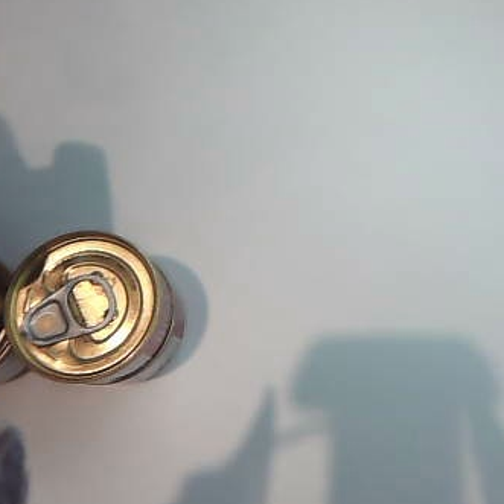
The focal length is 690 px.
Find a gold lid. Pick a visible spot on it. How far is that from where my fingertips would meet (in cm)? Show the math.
Where the fingertips would meet: pixel (291, 428), depth ≈ 9.6 cm
Gold lid: pixel (84, 297), depth ≈ 25.4 cm
Ahead = object depth - fingertip depth = 25.4 - 9.6 = 15.8 cm
Right of the fingertips ≈ -9.0 cm
Down from the fingertips ≈ 1.3 cm
Straight-line distance = √(ahead² + right² + down²) = √(15.8² + (-9.0)² + 1.3²) = 18.2 cm
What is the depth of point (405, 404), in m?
0.320
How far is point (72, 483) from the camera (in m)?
0.296
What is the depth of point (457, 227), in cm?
35.1
